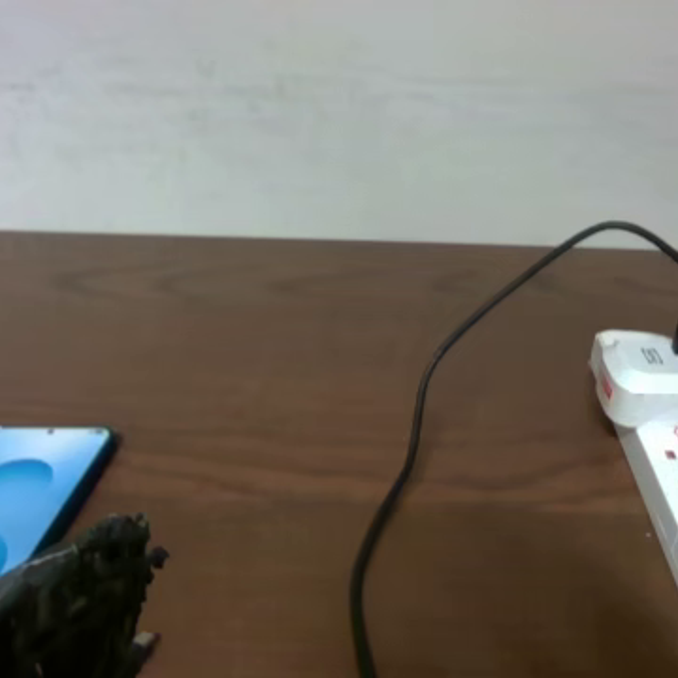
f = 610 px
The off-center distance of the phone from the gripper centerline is 21.2cm left.
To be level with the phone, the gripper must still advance 16.3cm.
